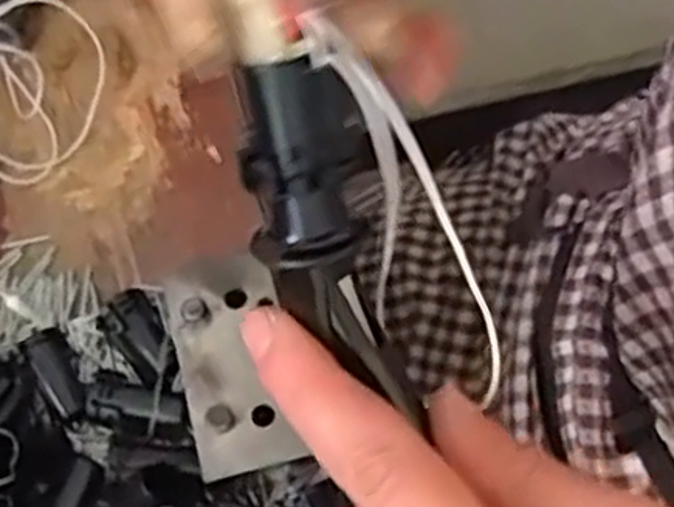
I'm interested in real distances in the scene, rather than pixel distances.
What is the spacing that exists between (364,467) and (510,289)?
316 millimetres

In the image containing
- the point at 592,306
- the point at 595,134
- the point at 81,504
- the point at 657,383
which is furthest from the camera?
the point at 595,134

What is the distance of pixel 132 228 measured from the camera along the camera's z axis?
0.41 meters

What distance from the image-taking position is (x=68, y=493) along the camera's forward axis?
13.97 inches

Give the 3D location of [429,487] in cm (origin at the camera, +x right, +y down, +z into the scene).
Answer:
(1.9, 4.7, 19.7)

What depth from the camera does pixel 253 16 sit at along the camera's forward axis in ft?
0.61

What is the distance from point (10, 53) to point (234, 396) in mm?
194

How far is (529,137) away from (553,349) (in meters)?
0.17

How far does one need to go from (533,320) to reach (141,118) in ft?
0.64

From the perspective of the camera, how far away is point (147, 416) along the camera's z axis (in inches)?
14.46

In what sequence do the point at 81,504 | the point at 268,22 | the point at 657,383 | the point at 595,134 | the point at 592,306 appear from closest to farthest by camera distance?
the point at 268,22
the point at 657,383
the point at 81,504
the point at 592,306
the point at 595,134

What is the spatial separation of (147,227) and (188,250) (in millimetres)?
20

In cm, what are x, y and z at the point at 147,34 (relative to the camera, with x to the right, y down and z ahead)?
(-8.4, -9.7, 44.4)

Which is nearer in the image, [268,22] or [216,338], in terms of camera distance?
[268,22]

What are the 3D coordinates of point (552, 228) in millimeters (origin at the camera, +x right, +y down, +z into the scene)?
(100, -11, 457)

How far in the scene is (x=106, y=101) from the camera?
1.420ft

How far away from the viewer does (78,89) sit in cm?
44.0

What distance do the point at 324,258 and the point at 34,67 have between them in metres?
0.28

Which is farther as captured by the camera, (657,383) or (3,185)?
(3,185)

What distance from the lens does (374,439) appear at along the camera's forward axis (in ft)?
0.65

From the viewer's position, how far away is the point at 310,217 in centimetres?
19.9

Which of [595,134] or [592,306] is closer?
[592,306]

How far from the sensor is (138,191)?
41.9cm
